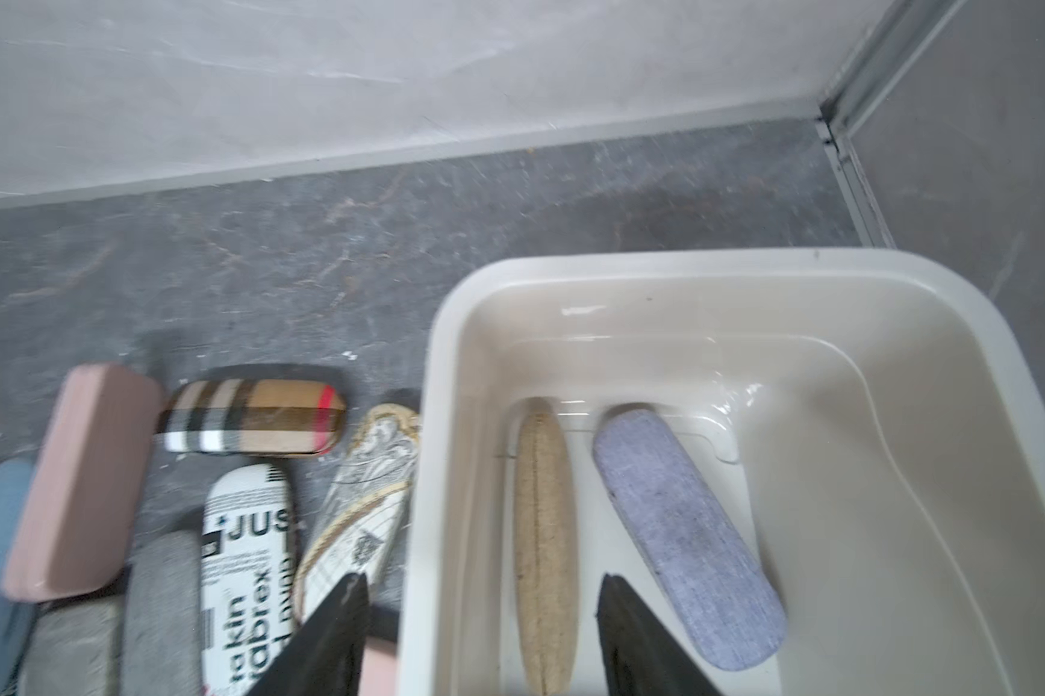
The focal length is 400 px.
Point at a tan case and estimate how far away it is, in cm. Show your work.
Pixel: (544, 551)
Endpoints: (513, 548), (578, 547)
Apparent span = sqrt((578 - 513)**2 + (548 - 547)**2) = 65 px
Real span ~ 3.9 cm
Distance from the camera = focal length * real span / apparent span = 400 * 3.9 / 65 = 24.0 cm
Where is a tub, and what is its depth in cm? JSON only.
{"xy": [620, 263], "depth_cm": 18.2}
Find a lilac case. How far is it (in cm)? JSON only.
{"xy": [689, 543], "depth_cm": 25.3}
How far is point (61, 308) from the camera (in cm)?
43.2
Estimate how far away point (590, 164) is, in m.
0.414
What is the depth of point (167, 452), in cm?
36.5
